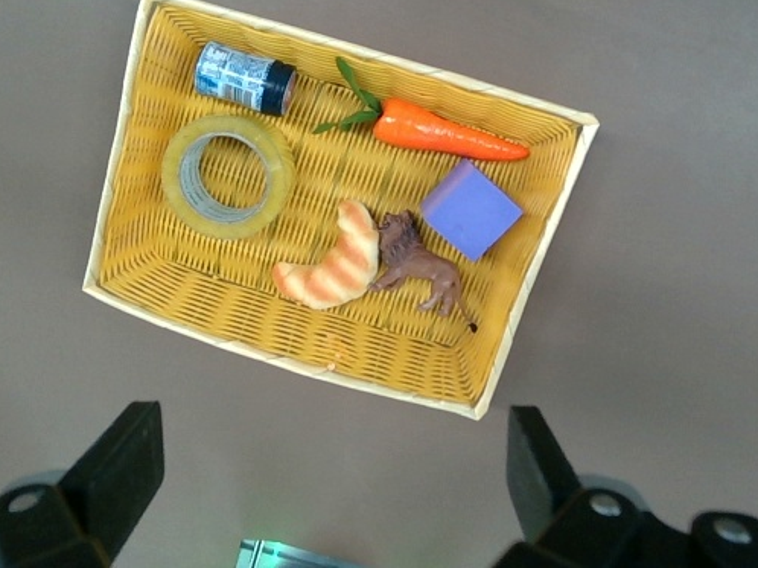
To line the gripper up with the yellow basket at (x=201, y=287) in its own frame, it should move 5.8 in to the left and 2.3 in down.
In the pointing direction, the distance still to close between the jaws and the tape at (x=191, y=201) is 14.6 in.
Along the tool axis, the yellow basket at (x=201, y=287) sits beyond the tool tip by 14.6 in.
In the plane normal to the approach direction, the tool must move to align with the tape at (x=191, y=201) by 6.1 in to the left and 0.8 in up.
